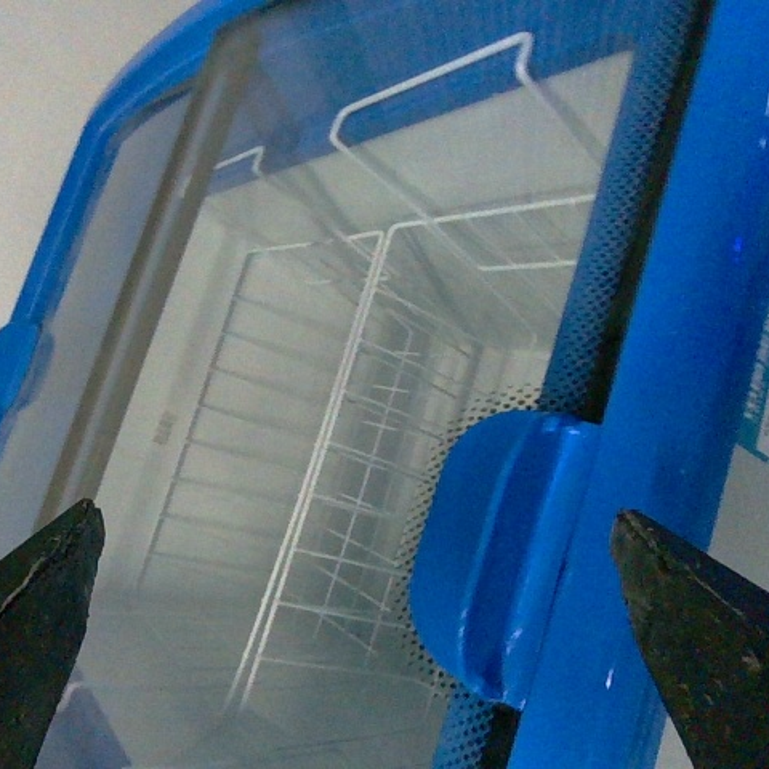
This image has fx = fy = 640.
width of the blue lid handle at pixel x=500, y=561 in scene:
3.6 cm
the blue lid handle at pixel x=500, y=561 size along longest axis:
7.3 cm
measured depth of the blue lid handle at pixel x=500, y=561:
16.2 cm
